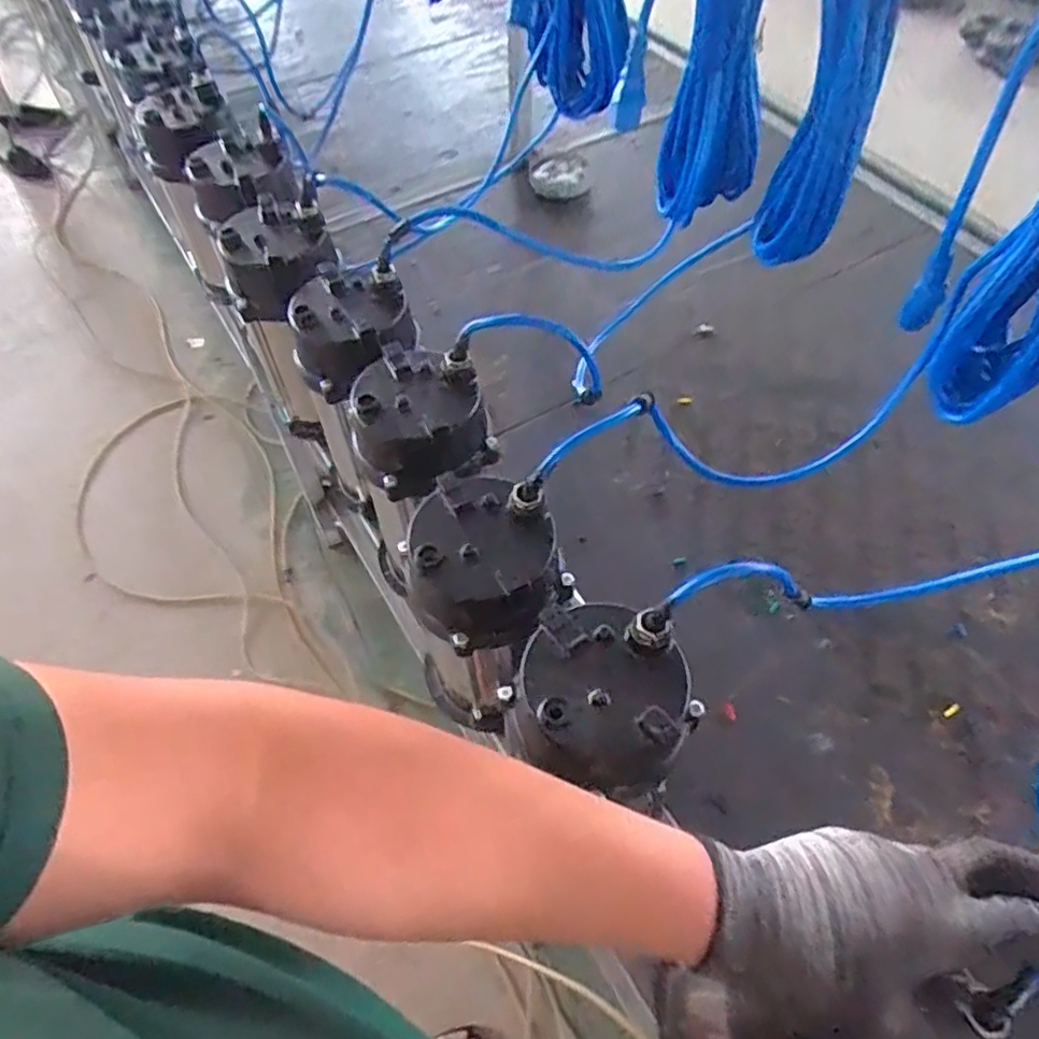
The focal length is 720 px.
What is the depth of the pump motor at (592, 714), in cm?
48.7
